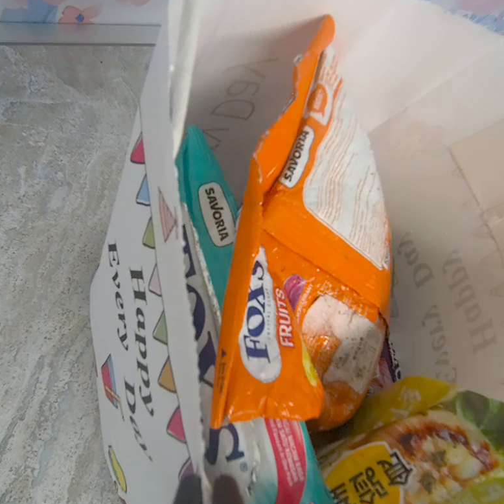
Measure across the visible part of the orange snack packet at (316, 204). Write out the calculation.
Actual size ≈ 12.2 cm
Endpoints: (292, 420), (334, 54)
Size in the image = √((334 - 292)² + (420 - 54)²) = 368 px
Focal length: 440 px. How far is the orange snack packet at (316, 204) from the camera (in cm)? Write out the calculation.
Distance = focal length · actual size / size in the image = 440 · 12.2 / 368 = 14.6 cm
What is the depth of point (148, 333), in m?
0.15
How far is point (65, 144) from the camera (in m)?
0.38
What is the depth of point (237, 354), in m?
0.13
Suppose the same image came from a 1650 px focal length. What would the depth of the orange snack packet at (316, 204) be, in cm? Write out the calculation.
Distance = focal length · actual size / size in the image = 1650 · 12.2 / 368 = 54.7 cm
